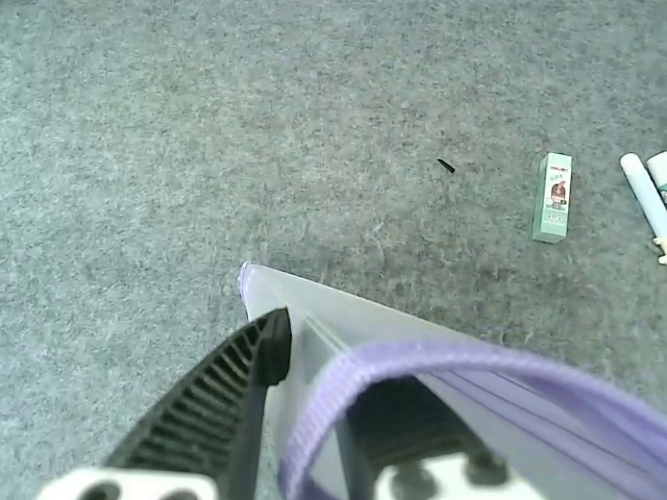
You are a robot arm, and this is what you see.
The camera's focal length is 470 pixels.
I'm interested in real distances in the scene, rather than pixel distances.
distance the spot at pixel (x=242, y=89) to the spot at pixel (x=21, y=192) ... 0.137 m
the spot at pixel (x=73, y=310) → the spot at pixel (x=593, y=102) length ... 0.330 m
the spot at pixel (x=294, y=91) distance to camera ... 0.280 m
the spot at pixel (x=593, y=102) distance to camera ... 0.291 m
